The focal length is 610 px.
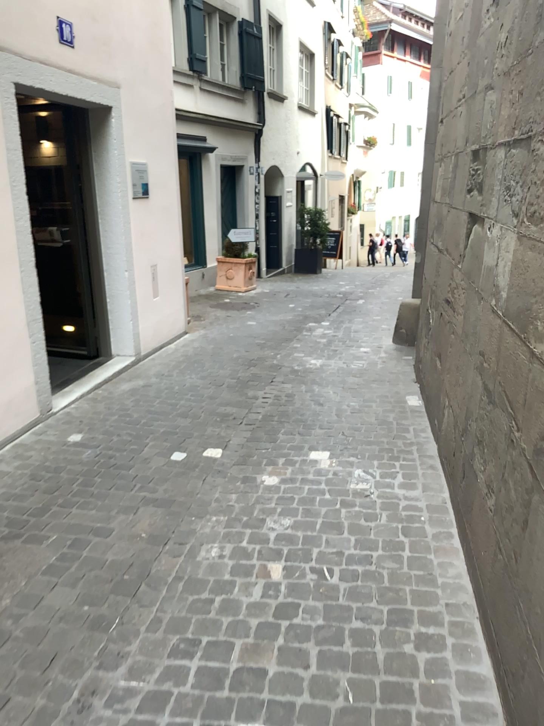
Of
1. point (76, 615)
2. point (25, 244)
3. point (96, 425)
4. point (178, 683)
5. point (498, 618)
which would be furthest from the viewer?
point (96, 425)

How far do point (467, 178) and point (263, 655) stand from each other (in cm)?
255

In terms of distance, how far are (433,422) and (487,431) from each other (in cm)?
162

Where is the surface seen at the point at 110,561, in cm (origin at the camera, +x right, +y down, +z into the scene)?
(-67, 86, 253)

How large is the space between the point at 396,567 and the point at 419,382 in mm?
2378

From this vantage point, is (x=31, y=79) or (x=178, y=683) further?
(x=31, y=79)

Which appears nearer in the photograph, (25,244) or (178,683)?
(178,683)

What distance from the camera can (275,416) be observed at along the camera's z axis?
13.7ft

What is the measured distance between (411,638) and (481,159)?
213cm

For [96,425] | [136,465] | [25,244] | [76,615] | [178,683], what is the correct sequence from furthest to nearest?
[96,425], [25,244], [136,465], [76,615], [178,683]

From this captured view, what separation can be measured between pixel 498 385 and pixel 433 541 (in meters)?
0.81

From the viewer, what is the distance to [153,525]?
2811 millimetres

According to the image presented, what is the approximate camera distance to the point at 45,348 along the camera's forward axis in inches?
191

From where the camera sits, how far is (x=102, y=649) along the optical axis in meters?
2.05

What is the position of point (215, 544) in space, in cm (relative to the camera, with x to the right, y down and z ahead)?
(-24, 83, 264)

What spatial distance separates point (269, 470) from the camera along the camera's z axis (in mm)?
3350

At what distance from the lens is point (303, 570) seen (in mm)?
2434

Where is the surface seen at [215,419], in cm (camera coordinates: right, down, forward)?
(-38, 44, 413)

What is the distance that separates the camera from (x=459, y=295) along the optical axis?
3188 mm

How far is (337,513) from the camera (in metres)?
2.85

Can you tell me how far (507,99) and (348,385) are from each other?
9.20ft

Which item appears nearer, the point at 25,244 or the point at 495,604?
the point at 495,604

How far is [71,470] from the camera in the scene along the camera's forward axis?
10.8ft
